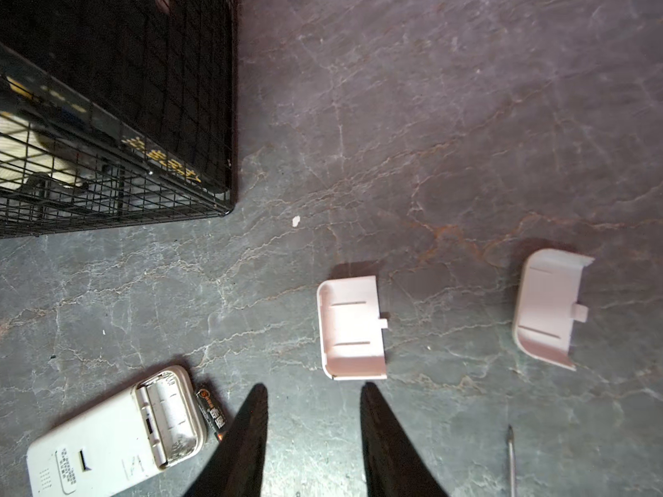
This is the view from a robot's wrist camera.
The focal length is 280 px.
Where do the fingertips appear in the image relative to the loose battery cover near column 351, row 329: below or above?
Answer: In the image, the fingertips are below the loose battery cover near column 351, row 329.
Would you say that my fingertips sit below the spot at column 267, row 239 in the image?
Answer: Yes.
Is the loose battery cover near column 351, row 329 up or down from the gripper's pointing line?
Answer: Go down.
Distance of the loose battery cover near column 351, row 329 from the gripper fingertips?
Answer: Something like 3.3 in.
